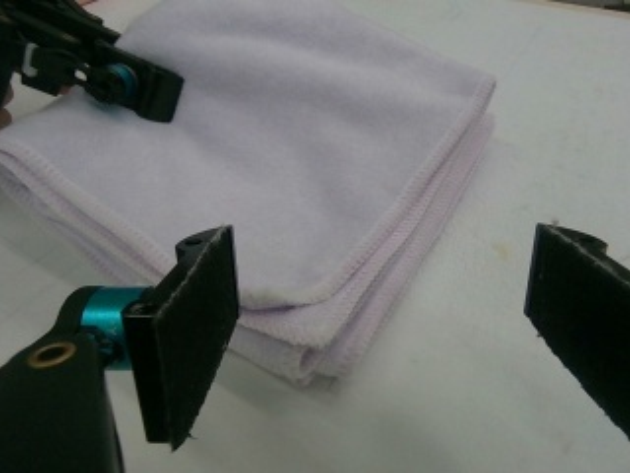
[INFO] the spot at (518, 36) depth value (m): 0.336
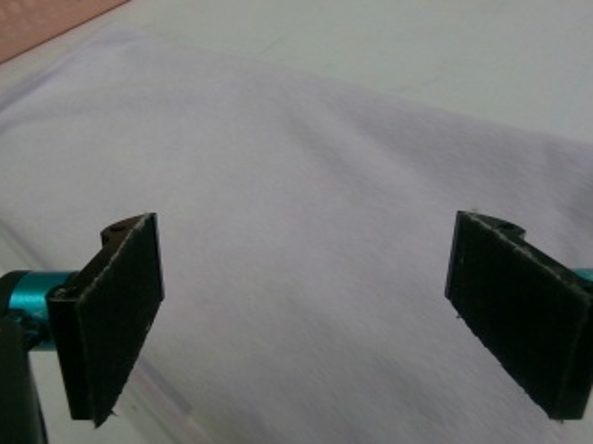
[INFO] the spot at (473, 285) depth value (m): 0.094
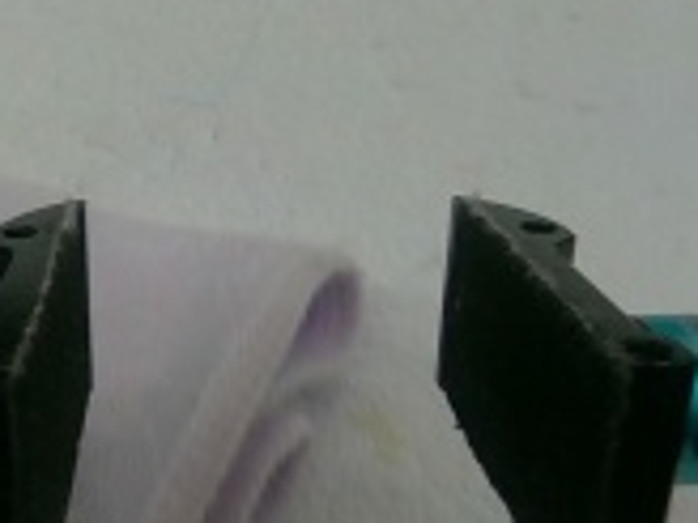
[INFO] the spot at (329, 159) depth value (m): 0.182
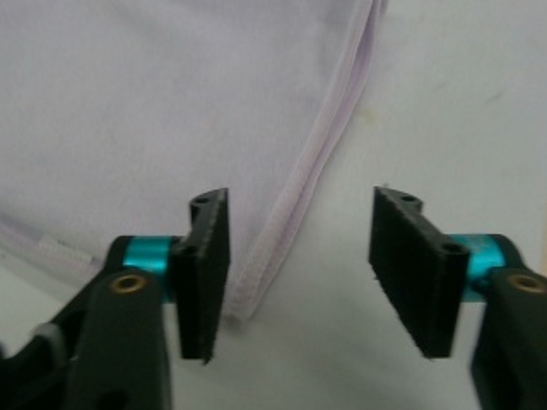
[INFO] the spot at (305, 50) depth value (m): 0.199
